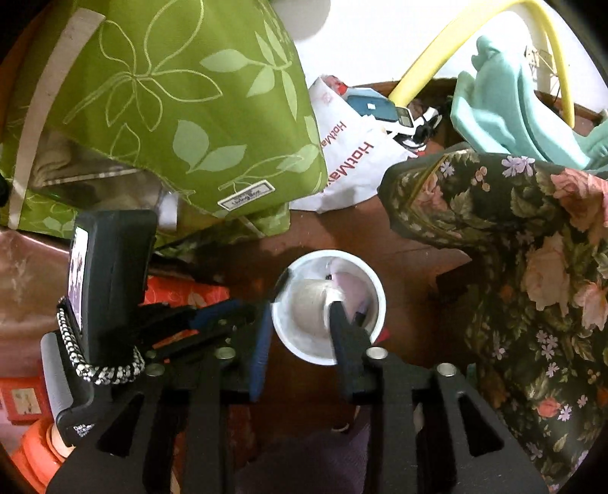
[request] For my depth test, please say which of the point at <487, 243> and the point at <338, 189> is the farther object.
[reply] point at <338, 189>
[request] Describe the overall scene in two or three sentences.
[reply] A gripper with dark jaws reaches down toward a round white container on a reddish-brown floor. Around it are a green bag with a leaf pattern, a white bag with red lettering, a dark floral fabric item and some pale teal material. A curved yellow tube-like object stands out against the white background at the top.
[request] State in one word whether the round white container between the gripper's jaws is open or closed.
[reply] Open
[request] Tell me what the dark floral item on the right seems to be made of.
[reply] It seems to be made of fabric.
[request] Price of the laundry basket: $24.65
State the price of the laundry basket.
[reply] The laundry basket costs $24.65.
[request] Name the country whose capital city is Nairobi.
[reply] Kenya
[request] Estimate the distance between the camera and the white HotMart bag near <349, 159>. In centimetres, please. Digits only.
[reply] 43.3
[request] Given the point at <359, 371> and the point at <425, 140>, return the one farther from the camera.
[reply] point at <425, 140>
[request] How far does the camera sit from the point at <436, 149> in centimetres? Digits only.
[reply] 52.5
